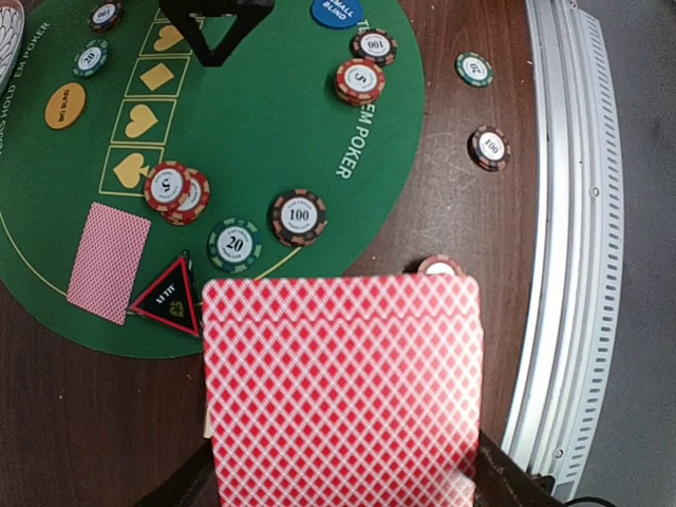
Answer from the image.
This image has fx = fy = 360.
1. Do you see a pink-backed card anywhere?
yes
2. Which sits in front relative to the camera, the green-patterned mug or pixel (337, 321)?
not in this picture
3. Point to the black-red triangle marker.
(170, 301)
